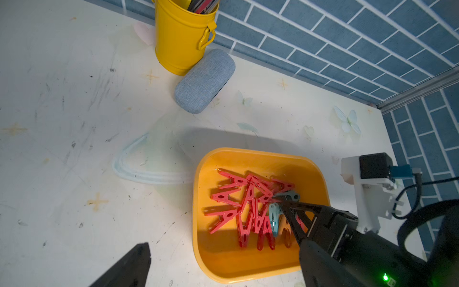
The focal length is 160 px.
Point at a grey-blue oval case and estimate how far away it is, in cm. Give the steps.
Pixel: (204, 80)
Opposite edges: (191, 69), (218, 92)
Size in pixels = sqrt((218 - 191)^2 + (92 - 69)^2) = 35 px
Physical size ≈ 6.3 cm
Depth = focal length * physical size / size in pixels = 160 * 6.3 / 35 = 28.8 cm
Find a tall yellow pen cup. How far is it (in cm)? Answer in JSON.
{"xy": [181, 37], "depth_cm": 25.5}
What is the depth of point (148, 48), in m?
0.31
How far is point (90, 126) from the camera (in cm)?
24.3
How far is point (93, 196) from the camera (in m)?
0.22
